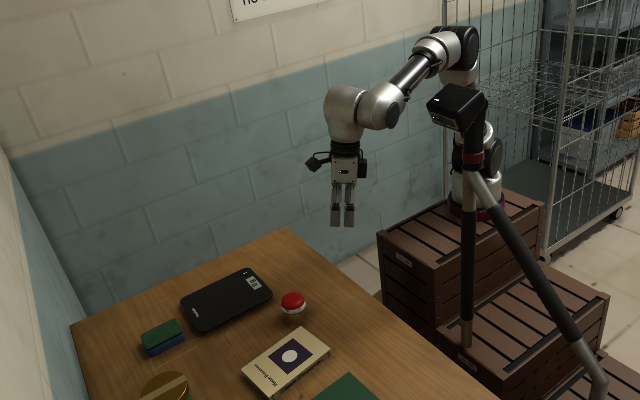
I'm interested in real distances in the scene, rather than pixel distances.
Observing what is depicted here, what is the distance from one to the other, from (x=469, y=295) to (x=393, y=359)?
1.094 ft

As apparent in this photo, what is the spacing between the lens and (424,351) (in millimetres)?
1092

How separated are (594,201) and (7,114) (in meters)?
2.870

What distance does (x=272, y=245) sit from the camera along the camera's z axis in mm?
1539

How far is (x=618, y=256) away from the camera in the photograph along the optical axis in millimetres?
2573

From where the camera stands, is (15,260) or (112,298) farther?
(112,298)

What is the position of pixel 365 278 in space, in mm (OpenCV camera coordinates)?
(254, 438, 2697)

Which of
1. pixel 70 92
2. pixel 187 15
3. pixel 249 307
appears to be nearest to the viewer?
pixel 249 307

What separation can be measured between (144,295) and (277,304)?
1.350ft

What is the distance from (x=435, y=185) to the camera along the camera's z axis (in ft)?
10.096

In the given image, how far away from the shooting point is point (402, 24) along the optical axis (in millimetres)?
2478

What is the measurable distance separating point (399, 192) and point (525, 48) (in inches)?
49.23

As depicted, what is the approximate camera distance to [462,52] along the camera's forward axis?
113.8cm

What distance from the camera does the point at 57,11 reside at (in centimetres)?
165.2

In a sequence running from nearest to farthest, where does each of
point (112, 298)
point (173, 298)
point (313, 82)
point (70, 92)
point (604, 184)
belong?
point (173, 298)
point (70, 92)
point (112, 298)
point (313, 82)
point (604, 184)

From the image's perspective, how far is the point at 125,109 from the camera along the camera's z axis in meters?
1.886

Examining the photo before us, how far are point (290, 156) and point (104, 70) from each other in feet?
3.026

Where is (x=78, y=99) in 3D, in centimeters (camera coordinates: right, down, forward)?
(-89.0, -37.0, 178.3)

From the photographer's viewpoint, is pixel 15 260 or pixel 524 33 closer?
pixel 15 260

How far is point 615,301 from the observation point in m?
2.305

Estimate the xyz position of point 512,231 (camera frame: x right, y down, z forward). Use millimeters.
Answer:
(431, 70, 1082)

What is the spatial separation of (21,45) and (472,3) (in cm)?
221.3

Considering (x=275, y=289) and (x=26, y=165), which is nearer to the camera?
(x=275, y=289)
